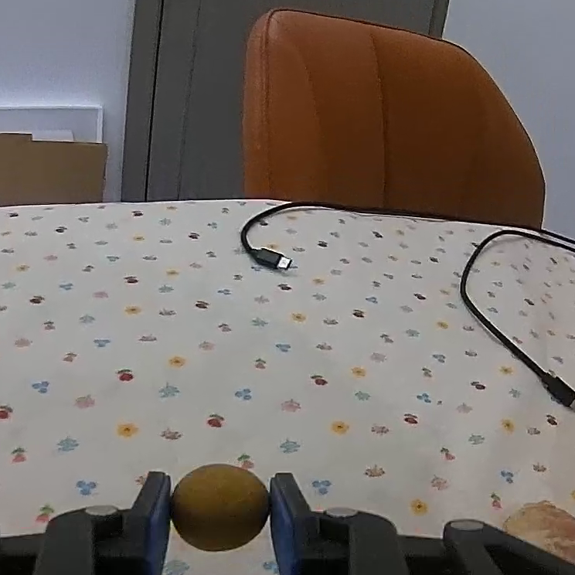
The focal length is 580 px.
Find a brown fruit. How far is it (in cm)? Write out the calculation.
Location: (219, 505)
Opposite edges: (219, 464), (219, 550)
Span in pixels = 550 - 464 = 86 px
True span ≈ 2.1 cm
Depth = focal length × true span / span in pixels = 580 × 2.1 / 86 = 14.2 cm
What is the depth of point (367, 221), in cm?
43.3
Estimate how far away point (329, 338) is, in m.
0.297
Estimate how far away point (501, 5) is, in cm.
115.6
